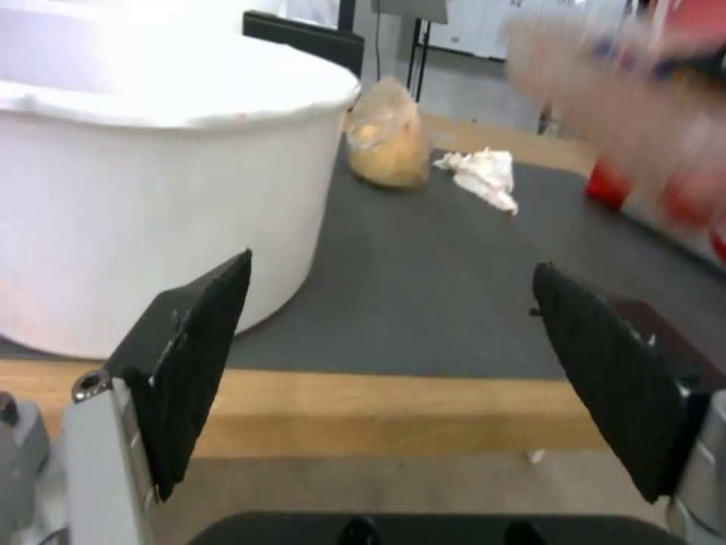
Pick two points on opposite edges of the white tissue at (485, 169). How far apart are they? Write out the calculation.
Real span ≈ 5.4 cm
Opposite edges: (472, 192), (497, 151)
Span in the image = √((497 - 472)² + (192 - 151)²) = 48 px
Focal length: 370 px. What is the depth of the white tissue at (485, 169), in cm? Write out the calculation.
Distance from the camera = focal length × real span / span in the image = 370 × 5.4 / 48 = 41.6 cm
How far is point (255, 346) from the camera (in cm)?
18.8
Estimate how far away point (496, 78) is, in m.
3.187
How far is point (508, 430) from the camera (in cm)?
19.1
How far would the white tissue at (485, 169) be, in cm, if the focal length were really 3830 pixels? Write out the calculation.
Distance from the camera = focal length × real span / span in the image = 3830 × 5.4 / 48 = 430.9 cm
